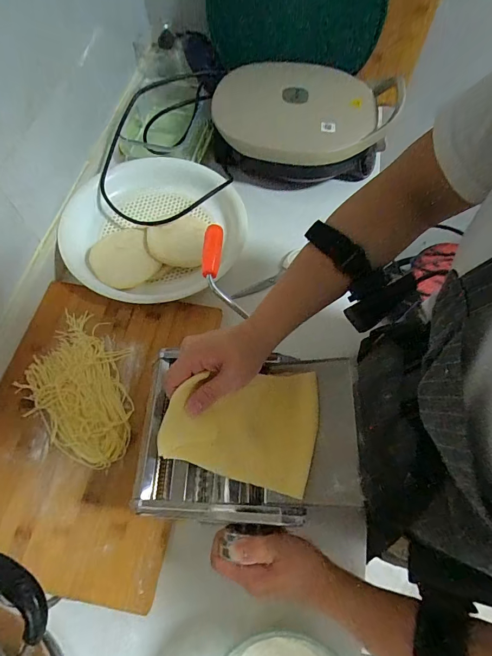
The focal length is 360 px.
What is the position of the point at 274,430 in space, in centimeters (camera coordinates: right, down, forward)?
(3.0, 10.7, 37.8)

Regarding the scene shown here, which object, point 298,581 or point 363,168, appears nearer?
point 298,581

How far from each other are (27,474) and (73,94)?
0.879 m

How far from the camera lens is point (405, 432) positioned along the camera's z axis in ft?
1.177

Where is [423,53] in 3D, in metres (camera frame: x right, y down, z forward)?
(0.318, -0.492, 0.648)

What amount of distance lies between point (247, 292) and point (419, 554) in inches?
16.14

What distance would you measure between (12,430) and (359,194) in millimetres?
524

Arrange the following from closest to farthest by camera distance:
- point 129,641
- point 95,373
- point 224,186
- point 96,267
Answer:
point 129,641 → point 95,373 → point 96,267 → point 224,186

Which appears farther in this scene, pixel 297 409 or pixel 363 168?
pixel 363 168

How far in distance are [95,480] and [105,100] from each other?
1.016m

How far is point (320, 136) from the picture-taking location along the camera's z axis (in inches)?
24.99

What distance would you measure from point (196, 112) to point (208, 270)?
44.6 centimetres

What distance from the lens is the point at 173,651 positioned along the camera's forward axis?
40.4cm

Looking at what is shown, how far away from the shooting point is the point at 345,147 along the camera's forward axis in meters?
0.630

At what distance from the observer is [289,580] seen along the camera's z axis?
1.113ft

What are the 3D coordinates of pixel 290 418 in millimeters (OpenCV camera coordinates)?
(47, 96, 381)

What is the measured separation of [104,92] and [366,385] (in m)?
1.025

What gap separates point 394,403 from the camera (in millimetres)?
368

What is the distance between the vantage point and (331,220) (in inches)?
14.45

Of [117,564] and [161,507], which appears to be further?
[117,564]

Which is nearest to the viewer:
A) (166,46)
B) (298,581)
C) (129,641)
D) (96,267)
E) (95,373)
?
(298,581)

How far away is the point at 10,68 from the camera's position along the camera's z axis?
594 mm

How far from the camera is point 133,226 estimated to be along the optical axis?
0.628 meters
